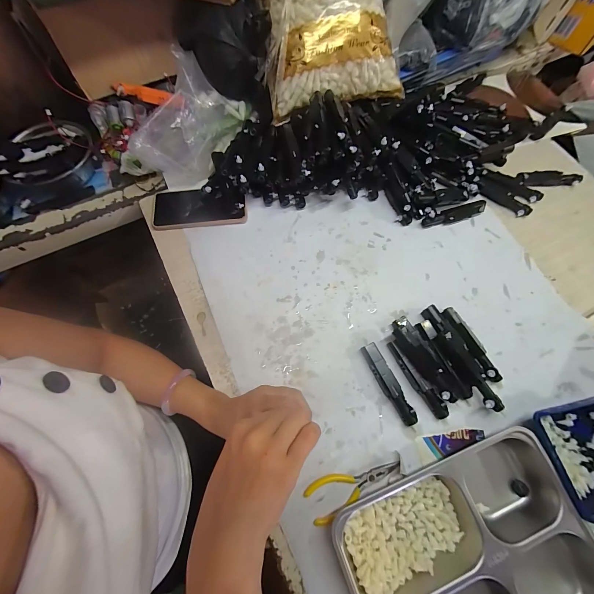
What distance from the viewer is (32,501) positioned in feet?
0.605

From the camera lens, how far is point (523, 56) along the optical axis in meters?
0.659

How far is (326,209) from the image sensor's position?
508mm

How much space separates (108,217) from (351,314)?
0.483m

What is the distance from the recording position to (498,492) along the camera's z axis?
13.81 inches

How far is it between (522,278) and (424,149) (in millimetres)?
282

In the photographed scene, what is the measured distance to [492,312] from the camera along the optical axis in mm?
440

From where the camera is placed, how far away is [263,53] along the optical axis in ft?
1.435

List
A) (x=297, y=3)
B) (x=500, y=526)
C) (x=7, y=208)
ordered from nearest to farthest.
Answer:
(x=500, y=526) → (x=297, y=3) → (x=7, y=208)

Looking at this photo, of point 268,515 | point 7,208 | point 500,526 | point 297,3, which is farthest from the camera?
point 7,208

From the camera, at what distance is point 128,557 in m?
0.194

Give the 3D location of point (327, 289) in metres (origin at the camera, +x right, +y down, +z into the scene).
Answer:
(0.052, -0.013, 0.455)

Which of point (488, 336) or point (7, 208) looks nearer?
point (488, 336)

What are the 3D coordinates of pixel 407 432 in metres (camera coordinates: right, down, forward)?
(0.152, 0.186, 0.370)

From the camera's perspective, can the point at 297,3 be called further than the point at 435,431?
Yes

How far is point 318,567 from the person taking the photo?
0.315 metres

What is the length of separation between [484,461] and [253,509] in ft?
1.162

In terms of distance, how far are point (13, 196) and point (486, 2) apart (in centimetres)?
92.6

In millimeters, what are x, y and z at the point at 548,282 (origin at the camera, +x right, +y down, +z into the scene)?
(425, -24, 456)

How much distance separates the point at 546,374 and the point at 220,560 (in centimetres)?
47.4

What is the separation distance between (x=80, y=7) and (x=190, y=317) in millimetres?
537

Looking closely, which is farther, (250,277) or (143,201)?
(143,201)

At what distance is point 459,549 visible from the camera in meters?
0.311
